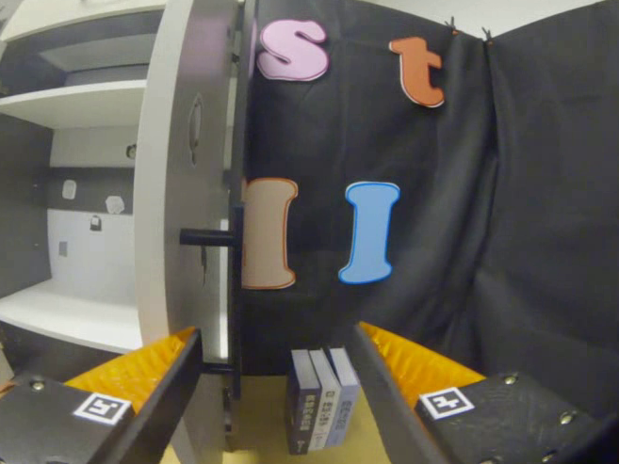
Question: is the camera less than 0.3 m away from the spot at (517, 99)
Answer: No

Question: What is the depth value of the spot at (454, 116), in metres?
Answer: 0.766 m

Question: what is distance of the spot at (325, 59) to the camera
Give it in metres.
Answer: 0.695 m

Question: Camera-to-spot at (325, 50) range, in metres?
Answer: 0.695 m

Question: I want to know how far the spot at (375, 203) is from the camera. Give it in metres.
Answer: 0.781 m

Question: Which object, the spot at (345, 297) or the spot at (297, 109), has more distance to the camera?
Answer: The spot at (345, 297)

